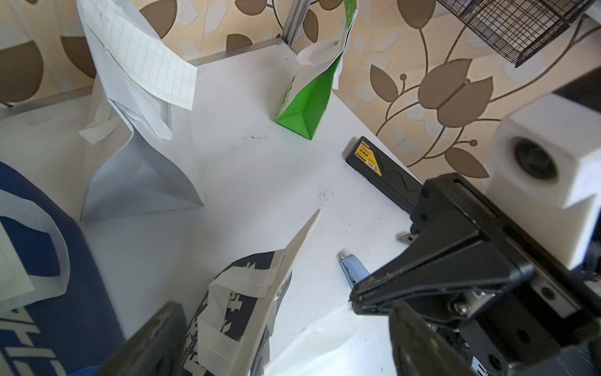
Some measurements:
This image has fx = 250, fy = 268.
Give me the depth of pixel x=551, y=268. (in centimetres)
14.6 cm
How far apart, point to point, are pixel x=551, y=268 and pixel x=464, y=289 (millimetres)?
46 mm
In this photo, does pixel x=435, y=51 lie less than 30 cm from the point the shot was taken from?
No
